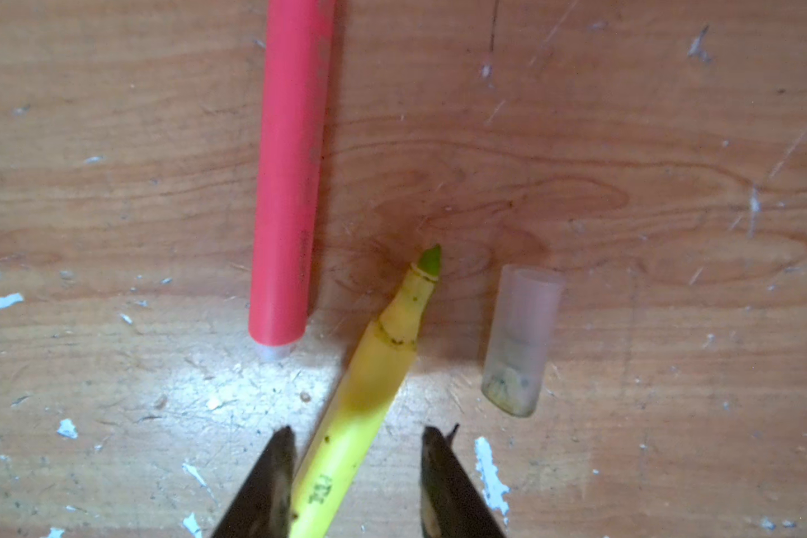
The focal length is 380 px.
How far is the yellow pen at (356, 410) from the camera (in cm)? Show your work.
Actual span ≈ 1.5 cm
Opposite edges: (332, 398), (381, 423)
Apparent span = √((381 - 332)² + (423 - 398)²) = 55 px
Distance from the camera = focal length · actual span / apparent span = 380 · 1.5 / 55 = 10.4 cm
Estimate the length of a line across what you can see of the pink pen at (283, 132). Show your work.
Actual span ≈ 1.4 cm
Opposite edges: (261, 131), (322, 135)
Apparent span = √((322 - 261)² + (135 - 131)²) = 61 px
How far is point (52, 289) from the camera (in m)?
0.11
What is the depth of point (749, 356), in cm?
10.9
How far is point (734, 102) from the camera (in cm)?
9.4
